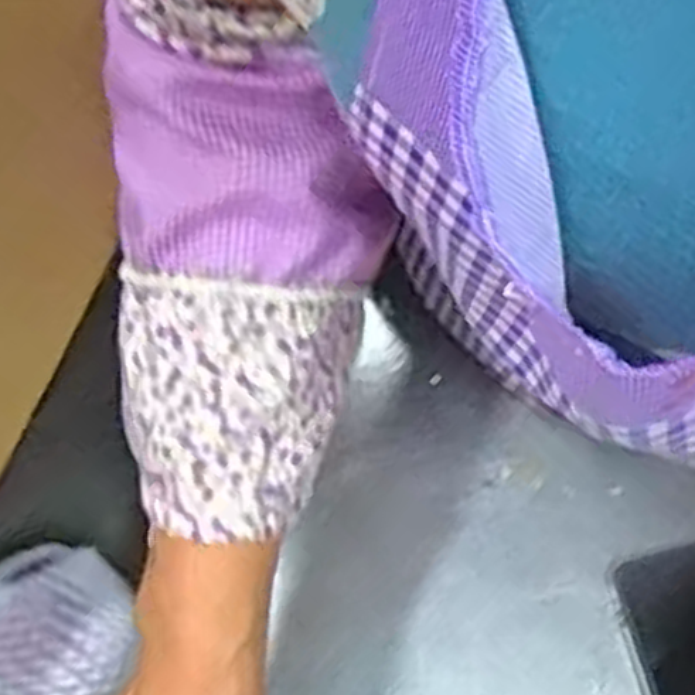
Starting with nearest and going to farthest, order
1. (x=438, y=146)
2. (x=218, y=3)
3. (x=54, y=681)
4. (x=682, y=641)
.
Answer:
(x=438, y=146) → (x=218, y=3) → (x=54, y=681) → (x=682, y=641)

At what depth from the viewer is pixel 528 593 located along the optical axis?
0.496 m

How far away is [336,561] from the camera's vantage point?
0.505 metres

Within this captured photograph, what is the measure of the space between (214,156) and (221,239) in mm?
26

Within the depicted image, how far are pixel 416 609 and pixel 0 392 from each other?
0.226m

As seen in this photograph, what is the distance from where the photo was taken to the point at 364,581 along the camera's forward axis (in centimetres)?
50.0

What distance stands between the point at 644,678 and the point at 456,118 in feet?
1.019

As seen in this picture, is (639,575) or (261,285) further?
(639,575)

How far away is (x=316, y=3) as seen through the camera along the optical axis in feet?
0.919

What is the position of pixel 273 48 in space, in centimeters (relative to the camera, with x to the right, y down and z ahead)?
(-2.3, -9.0, 34.1)

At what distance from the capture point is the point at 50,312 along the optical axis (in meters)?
0.374

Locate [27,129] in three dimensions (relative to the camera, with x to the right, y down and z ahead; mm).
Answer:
(-105, -71, 362)

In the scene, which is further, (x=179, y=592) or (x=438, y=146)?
(x=179, y=592)

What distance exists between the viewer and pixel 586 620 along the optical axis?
1.602 feet

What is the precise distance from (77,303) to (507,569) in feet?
0.788

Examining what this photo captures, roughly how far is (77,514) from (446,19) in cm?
33.3

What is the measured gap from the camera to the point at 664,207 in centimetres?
24.8

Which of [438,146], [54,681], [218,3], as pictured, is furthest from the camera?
[54,681]

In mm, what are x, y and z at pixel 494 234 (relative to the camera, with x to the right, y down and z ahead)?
(38, -29, 282)

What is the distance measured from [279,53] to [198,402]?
113 mm

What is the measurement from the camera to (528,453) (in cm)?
51.4

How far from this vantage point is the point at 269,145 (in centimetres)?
34.7

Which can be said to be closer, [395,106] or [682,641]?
[395,106]
